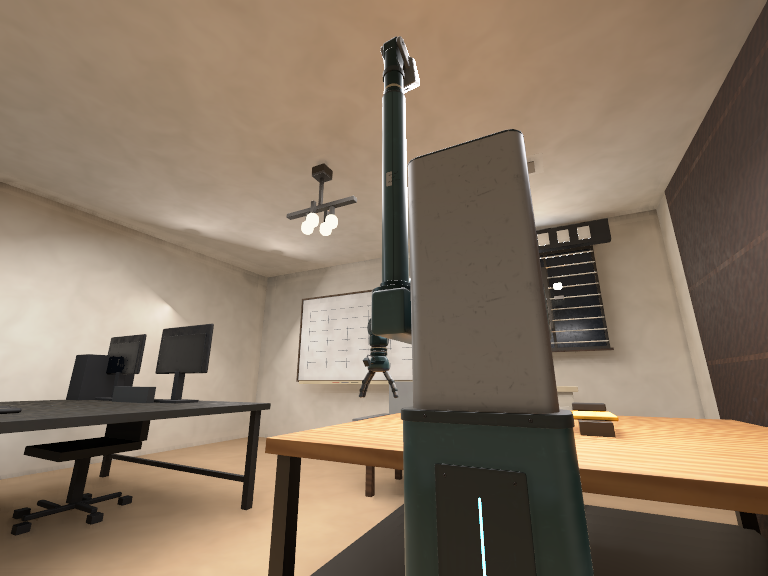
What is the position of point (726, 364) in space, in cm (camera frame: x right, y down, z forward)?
(200.3, 44.7, 199.2)

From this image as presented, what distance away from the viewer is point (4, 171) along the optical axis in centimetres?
346.6

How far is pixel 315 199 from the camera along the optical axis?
3984 millimetres

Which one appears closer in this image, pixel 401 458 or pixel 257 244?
pixel 401 458

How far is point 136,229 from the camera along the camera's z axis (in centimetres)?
477.7

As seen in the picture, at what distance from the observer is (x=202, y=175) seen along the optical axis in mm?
3526

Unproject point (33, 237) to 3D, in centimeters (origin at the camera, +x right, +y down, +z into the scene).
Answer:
(-393.5, -56.7, 382.4)

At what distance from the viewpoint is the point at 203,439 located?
17.470 ft

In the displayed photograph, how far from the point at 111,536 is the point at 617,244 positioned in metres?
5.541

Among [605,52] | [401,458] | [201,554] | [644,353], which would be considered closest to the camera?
[401,458]

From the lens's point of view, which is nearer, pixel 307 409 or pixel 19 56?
pixel 19 56

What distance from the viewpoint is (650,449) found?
1.004m

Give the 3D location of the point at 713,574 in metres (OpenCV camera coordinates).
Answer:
(1.213, 1.055, 1.254)

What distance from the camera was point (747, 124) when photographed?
1.515 m

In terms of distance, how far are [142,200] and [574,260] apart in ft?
17.392

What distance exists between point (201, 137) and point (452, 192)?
10.447 feet

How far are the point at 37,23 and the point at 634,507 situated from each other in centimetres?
524.6

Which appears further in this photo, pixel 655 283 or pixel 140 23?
pixel 655 283

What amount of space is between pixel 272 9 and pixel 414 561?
2.562 meters

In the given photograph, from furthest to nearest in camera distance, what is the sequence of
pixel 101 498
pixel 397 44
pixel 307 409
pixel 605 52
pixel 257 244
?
1. pixel 307 409
2. pixel 257 244
3. pixel 101 498
4. pixel 605 52
5. pixel 397 44

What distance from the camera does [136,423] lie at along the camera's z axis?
9.173 ft

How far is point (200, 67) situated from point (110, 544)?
3.074m

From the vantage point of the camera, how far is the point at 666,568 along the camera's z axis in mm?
1294
